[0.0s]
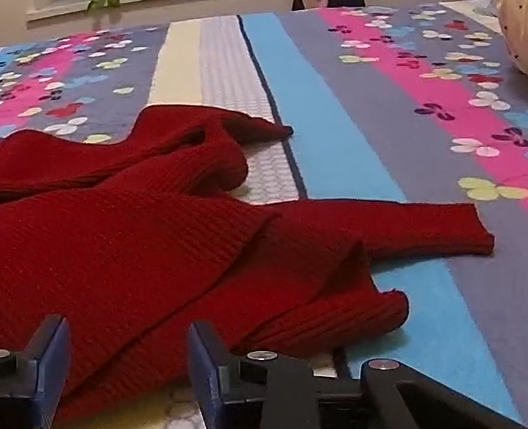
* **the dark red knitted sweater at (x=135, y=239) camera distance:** 37cm.
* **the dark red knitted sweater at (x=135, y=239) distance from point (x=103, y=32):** 128cm.
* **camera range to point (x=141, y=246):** 37cm.
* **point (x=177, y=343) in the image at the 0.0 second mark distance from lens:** 31cm.
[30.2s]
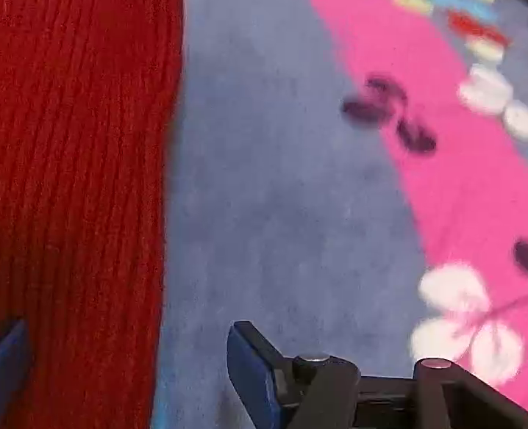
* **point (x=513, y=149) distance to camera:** 33cm.
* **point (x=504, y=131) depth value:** 34cm.
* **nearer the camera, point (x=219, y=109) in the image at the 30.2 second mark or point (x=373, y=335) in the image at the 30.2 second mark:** Point (x=373, y=335) in the image at the 30.2 second mark.
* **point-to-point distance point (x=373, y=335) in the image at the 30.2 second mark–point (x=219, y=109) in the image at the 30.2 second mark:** 13cm.
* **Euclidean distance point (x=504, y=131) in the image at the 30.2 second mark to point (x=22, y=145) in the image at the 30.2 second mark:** 30cm.
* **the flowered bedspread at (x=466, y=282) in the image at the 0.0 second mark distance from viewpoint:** 42cm.
